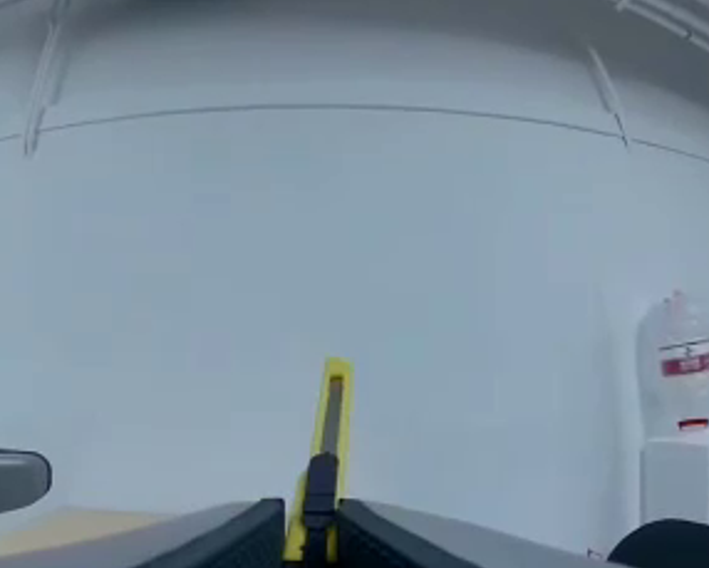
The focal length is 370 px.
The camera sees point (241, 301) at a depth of 104cm.
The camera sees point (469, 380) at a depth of 107cm.
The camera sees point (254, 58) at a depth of 130cm.
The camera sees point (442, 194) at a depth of 123cm.
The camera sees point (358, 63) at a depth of 135cm.
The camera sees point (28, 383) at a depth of 88cm.
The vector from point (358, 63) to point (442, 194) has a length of 63cm.
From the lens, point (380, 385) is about 103cm away.
